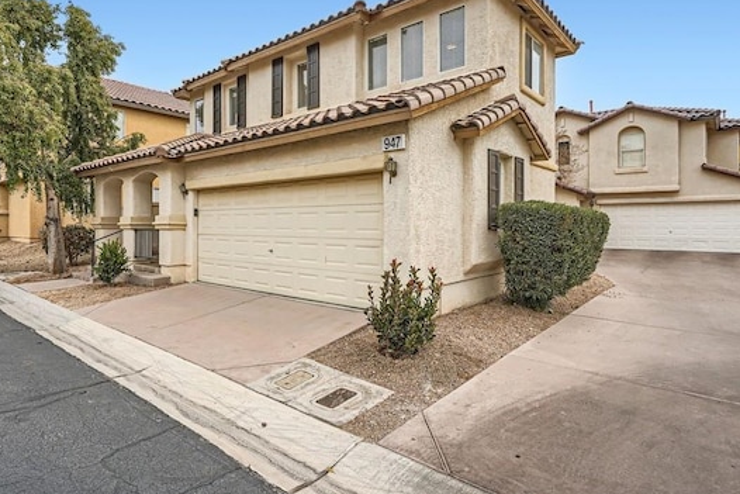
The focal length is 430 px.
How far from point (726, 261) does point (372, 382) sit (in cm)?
1618

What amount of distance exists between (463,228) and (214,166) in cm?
632

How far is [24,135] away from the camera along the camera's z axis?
11.3 m

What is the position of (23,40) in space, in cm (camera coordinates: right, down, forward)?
(-1038, -620, 1229)

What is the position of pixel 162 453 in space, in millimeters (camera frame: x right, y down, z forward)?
(-1749, 1738, 3625)

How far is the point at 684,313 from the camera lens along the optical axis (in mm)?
8204

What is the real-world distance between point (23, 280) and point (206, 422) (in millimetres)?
11560

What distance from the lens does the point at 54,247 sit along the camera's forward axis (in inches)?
527

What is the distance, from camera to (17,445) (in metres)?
3.67

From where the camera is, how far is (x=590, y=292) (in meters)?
10.00

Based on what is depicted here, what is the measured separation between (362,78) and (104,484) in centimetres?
954

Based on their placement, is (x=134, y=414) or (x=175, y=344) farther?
(x=175, y=344)

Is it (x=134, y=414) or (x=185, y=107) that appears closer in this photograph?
(x=134, y=414)

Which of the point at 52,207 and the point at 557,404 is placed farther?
the point at 52,207

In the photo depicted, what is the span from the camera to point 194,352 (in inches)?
238

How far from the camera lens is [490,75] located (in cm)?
802

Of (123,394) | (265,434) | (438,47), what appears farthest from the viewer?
(438,47)

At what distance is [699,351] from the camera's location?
6.07m

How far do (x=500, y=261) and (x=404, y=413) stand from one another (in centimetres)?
516

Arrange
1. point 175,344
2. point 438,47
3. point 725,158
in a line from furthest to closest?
point 725,158 > point 438,47 > point 175,344

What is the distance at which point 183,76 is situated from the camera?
14.7 metres

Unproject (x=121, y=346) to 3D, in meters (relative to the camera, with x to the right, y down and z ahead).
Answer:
(-3.73, 1.49, 6.38)

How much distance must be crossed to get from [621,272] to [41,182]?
738 inches
